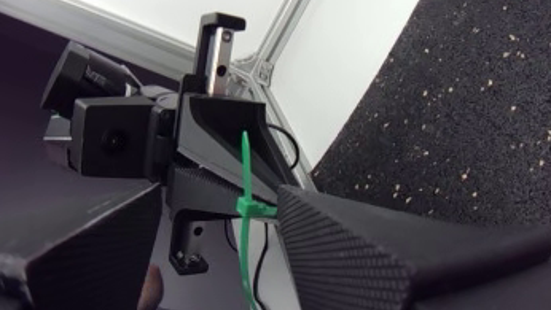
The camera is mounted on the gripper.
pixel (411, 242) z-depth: 6.2 centimeters
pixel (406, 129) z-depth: 38.8 centimeters
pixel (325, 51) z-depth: 61.7 centimeters
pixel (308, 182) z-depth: 51.5 centimeters
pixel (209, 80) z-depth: 20.0 centimeters
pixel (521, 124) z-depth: 26.2 centimeters
